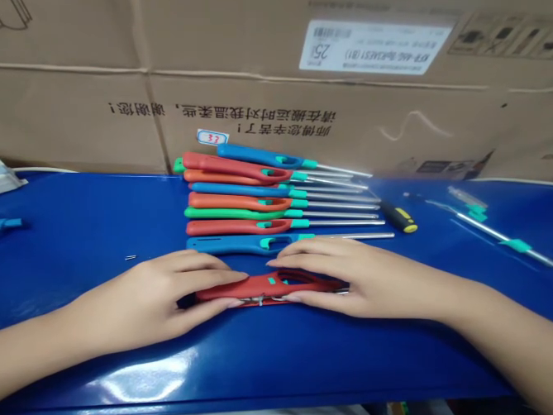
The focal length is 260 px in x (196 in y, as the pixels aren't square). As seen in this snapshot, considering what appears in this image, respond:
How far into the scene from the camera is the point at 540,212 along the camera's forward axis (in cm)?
60.2

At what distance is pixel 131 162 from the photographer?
40.9 centimetres

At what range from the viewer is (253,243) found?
0.30 metres

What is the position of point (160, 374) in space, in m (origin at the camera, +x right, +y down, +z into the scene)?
(-0.105, 0.200, 0.201)

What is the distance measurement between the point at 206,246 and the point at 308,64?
0.930 ft

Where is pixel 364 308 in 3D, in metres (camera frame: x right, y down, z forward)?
(0.073, 0.112, 0.215)

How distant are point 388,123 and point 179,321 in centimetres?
41.4

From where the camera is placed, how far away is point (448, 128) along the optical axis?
436 mm

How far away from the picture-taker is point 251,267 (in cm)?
27.3

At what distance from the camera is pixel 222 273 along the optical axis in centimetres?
20.9

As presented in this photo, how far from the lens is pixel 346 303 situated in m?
0.22

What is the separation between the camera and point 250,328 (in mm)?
229

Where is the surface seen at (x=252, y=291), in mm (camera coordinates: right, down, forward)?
(-23, 104, 235)

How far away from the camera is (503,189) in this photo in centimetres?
55.7
